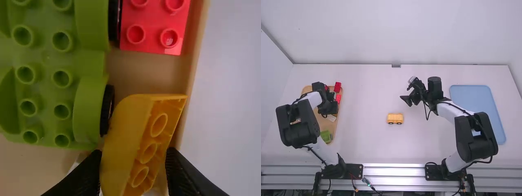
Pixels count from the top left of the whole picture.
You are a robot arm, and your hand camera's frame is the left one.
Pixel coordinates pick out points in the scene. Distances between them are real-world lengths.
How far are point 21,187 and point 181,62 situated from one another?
14.8cm

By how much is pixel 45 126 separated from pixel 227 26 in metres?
0.110

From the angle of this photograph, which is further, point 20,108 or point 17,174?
point 17,174

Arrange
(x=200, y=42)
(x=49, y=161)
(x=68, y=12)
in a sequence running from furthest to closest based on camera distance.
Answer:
(x=49, y=161) → (x=200, y=42) → (x=68, y=12)

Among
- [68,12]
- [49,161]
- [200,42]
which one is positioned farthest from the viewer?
[49,161]

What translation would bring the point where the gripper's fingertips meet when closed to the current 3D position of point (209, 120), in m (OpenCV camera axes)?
(0.049, -0.021, 0.008)

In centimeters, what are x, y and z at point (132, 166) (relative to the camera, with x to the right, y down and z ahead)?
(-0.1, 2.8, 6.7)

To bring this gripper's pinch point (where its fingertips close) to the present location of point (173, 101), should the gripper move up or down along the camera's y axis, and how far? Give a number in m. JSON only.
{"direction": "up", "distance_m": 0.033}

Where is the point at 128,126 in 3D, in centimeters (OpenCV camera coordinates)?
(-0.2, 1.2, 6.8)

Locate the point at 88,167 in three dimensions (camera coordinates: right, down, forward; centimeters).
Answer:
(-2.0, 3.0, 7.0)

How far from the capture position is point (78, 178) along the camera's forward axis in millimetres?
61

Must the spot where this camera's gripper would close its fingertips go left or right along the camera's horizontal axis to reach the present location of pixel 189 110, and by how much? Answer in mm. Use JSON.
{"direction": "right", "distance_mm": 35}

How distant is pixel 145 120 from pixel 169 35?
43mm

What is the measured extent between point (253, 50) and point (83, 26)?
0.092 m

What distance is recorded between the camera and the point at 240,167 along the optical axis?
0.115 meters

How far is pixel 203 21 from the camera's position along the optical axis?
8.4 centimetres

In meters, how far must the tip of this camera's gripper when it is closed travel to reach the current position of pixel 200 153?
0.049

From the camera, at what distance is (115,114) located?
0.074 meters

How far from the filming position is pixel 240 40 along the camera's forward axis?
0.088 m

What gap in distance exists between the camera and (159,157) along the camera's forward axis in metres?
0.086

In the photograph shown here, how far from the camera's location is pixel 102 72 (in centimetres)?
7.3

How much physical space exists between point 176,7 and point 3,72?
83mm

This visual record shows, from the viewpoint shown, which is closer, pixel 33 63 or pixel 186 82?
pixel 33 63

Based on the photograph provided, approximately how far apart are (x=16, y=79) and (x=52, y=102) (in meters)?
0.019

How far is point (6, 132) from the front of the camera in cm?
7.8

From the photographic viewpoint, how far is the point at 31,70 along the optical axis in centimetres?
6.9
